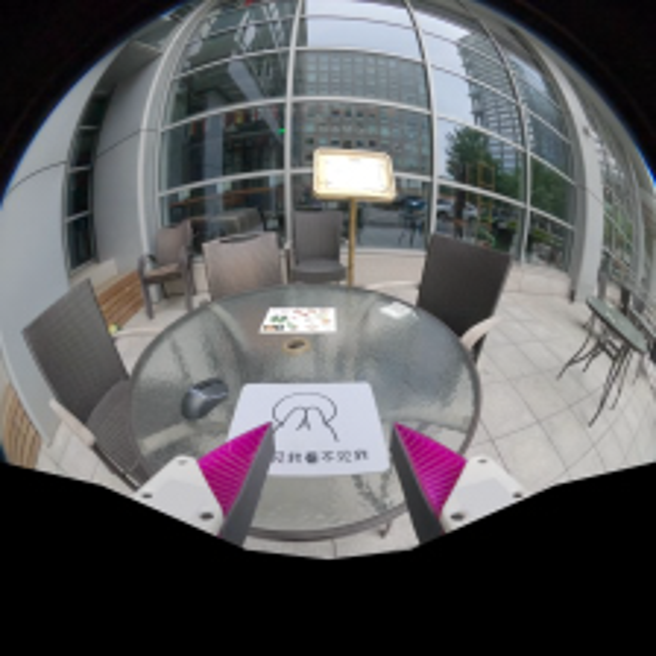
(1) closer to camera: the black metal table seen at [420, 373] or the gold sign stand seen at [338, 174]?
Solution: The black metal table, it seems.
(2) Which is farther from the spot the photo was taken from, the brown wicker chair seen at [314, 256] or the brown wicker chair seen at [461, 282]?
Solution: The brown wicker chair seen at [314, 256], by depth.
